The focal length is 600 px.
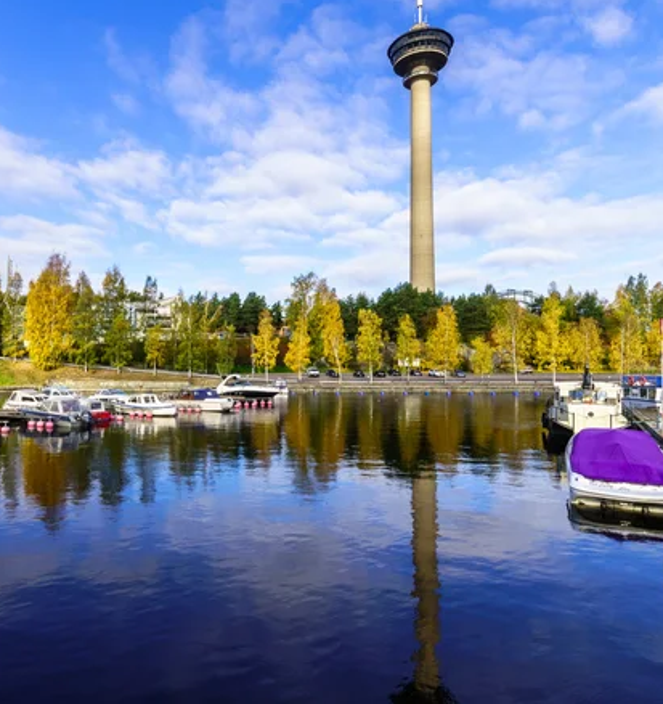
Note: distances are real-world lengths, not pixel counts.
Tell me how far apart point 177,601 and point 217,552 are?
13.0 ft

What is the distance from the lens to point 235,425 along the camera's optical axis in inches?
2224

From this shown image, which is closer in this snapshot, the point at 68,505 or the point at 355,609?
the point at 355,609

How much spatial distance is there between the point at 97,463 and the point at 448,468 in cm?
2043

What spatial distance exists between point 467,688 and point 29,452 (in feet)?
118

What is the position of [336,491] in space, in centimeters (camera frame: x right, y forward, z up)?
(22, 2736, -653)

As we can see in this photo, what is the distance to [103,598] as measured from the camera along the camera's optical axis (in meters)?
14.6

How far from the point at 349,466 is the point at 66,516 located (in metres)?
15.8

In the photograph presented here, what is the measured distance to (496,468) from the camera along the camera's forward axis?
3328cm

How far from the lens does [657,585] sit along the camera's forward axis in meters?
16.0

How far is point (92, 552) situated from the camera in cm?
1824

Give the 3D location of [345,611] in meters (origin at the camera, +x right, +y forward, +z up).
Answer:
(0.34, 13.85, -6.22)

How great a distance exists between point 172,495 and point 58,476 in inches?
328

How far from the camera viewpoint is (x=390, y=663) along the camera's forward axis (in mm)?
11393

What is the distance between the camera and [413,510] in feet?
78.0

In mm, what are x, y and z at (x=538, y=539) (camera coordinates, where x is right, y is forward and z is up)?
(7055, 19981, -6421)

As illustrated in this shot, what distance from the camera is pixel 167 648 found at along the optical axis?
39.3 feet

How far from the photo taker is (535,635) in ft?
41.6

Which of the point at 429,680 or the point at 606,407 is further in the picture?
the point at 606,407

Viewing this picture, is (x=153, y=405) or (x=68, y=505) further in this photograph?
(x=153, y=405)

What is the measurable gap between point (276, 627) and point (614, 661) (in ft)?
23.0

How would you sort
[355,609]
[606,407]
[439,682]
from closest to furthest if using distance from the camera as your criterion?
[439,682] < [355,609] < [606,407]

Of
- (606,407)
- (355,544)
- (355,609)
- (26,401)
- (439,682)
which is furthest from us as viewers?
(26,401)
